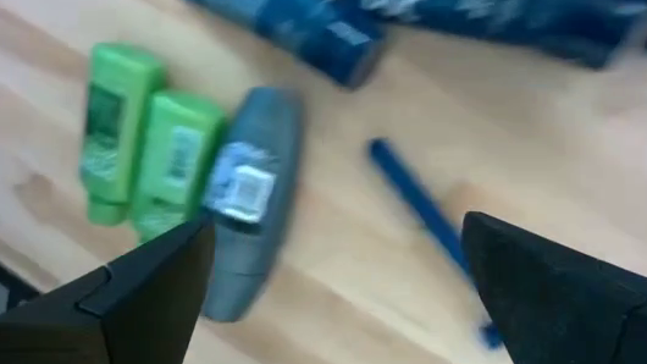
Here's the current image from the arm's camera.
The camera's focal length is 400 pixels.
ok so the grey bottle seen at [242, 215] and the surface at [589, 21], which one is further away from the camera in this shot The grey bottle seen at [242, 215] is deeper.
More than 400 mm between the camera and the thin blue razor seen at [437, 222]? Nope.
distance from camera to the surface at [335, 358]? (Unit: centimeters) 23.5 cm or so.
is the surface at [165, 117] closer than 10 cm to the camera Nope.
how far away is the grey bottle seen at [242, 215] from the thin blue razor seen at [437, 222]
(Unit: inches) It comes to 3.5 in.
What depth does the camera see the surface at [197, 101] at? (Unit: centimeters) 19.7 cm, roughly.
